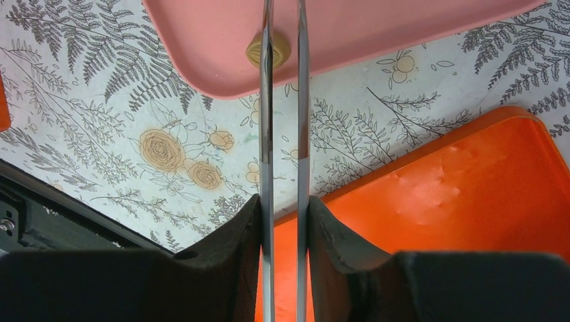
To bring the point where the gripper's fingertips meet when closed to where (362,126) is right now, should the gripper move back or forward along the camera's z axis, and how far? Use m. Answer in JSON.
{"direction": "forward", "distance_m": 0.047}

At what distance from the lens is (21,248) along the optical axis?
13.78 inches

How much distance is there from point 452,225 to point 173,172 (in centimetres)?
22.9

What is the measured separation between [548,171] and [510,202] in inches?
1.18

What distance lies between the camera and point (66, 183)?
0.282 m

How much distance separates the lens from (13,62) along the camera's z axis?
0.223 meters

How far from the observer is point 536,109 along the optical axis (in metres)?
0.171

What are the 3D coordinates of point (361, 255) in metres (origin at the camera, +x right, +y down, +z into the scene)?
(0.019, 0.023, 0.073)

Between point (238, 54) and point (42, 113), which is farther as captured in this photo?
point (42, 113)

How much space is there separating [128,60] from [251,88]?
0.308 feet

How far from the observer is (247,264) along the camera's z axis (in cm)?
8.4

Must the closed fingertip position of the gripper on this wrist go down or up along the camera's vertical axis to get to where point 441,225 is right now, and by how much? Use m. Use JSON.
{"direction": "down", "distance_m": 0.029}

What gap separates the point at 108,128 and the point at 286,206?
0.160m

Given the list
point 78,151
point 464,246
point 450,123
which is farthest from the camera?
point 78,151

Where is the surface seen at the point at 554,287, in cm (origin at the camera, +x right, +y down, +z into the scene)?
(2.9, 1.3, 3.1)

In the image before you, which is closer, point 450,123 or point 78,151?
point 450,123

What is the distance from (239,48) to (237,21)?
0.015 meters

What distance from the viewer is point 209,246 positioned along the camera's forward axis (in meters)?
0.080

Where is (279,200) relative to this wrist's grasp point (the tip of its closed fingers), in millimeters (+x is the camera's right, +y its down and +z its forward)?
(-6, 12, 92)

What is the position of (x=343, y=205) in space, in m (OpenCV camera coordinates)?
(0.044, 0.032, 0.227)

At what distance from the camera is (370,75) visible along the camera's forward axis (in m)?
0.179

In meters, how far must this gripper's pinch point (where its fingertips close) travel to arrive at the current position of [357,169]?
0.084

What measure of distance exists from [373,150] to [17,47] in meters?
0.274

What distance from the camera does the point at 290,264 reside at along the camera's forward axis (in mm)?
267

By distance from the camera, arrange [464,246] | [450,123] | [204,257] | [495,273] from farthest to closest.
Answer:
1. [464,246]
2. [450,123]
3. [204,257]
4. [495,273]

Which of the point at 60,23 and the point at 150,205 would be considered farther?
the point at 150,205

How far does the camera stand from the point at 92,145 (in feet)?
0.823
